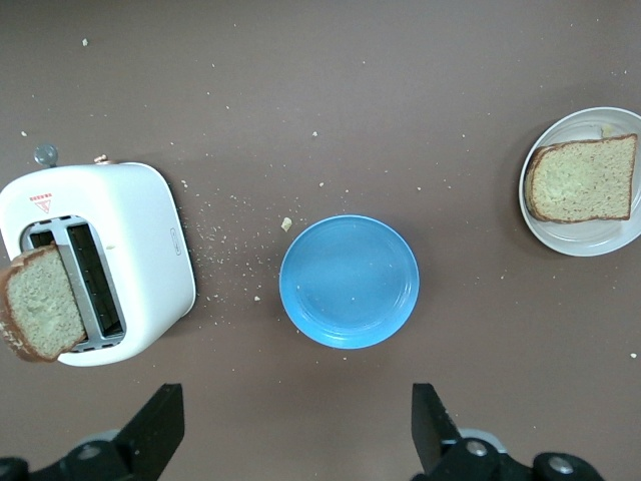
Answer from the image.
I'd like to know the distance between the spot at (379, 214) and the spot at (568, 354).
1. 1.47m 2. 0.73m 3. 0.36m 4. 2.97m
=> 3.
Camera-to-spot at (130, 163) range?
1. 1.09m 2. 0.26m 3. 0.13m 4. 0.53m
=> 4.
What is the distance between the camera and the spot at (554, 144)?
1. 0.51m 2. 4.96m 3. 2.33m 4. 1.09m
=> 1.
How far away from the viewer does the spot at (456, 95) sit?
1. 0.34m 2. 0.52m
=> 2.
How far from the camera would you say the spot at (379, 214) is?
1. 0.55m 2. 0.98m
=> 1.
